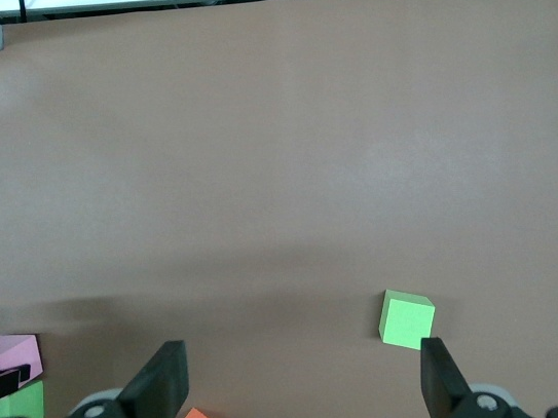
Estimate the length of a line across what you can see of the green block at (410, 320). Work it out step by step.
Real size ≈ 6.6 cm
Opposite edges: (381, 315), (430, 324)
Apparent size = √((430 − 381)² + (324 − 315)²) = 50 px
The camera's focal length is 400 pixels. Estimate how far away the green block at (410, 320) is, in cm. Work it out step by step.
Distance = focal length × real size / apparent size = 400 × 6.6 / 50 = 52.8 cm
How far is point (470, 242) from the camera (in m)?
0.580
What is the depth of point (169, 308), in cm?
59.4
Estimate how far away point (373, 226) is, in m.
0.585
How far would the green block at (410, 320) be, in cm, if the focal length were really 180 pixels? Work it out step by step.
Distance = focal length × real size / apparent size = 180 × 6.6 / 50 = 23.8 cm
